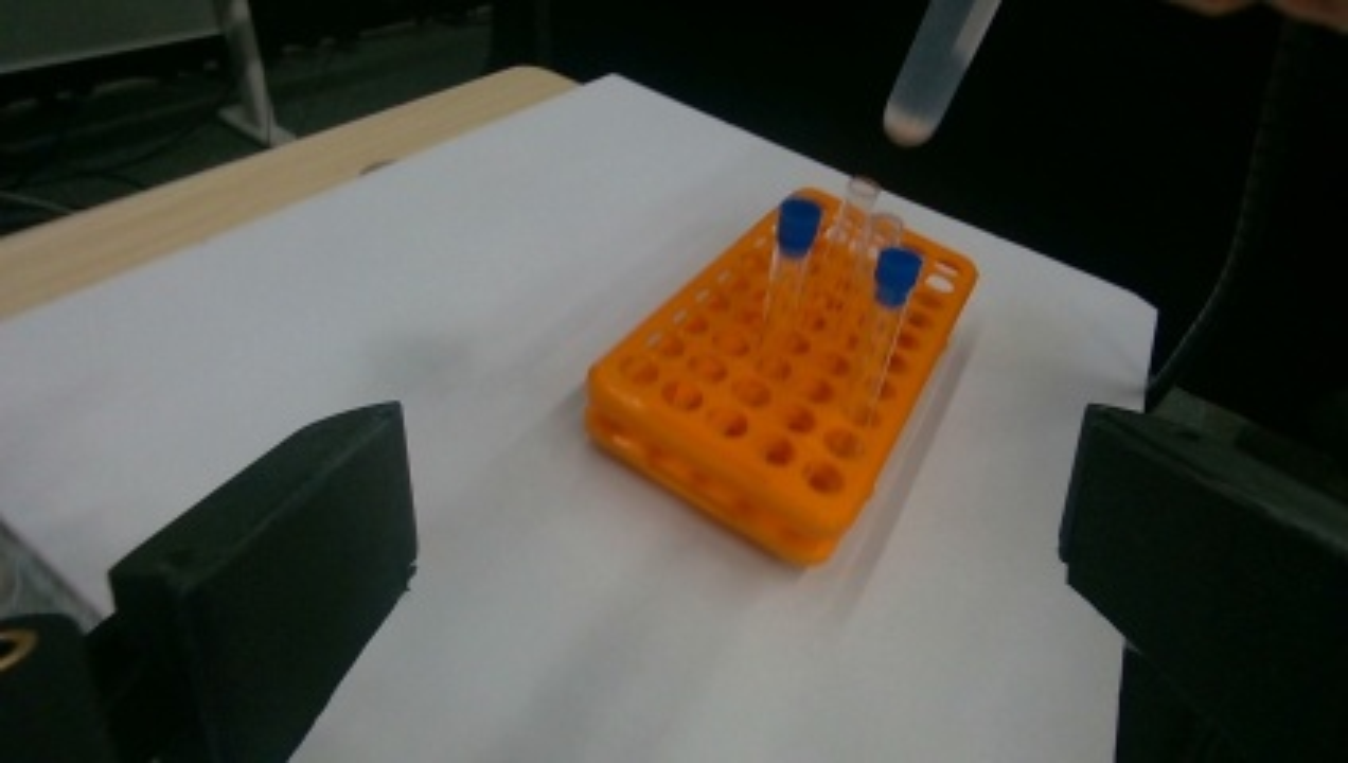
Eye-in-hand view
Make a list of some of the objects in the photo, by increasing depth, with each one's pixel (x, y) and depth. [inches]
- blue-capped test tube: [898, 271], 9.9 in
- blue-capped test tube: [799, 217], 9.9 in
- orange test tube rack: [761, 443], 11.2 in

